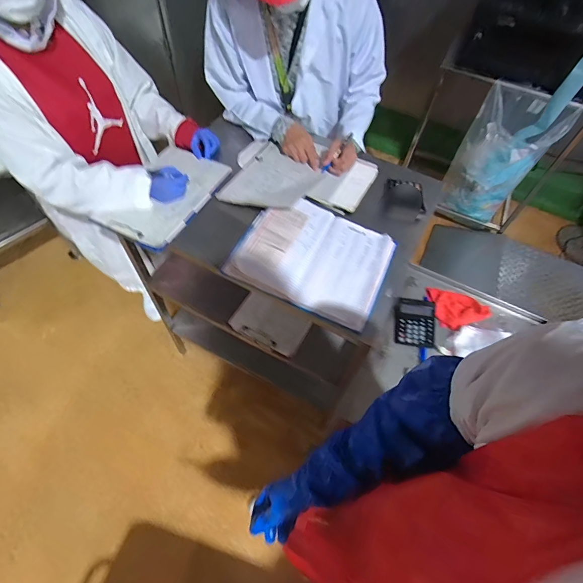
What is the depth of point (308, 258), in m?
0.82
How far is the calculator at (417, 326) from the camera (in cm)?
97.7
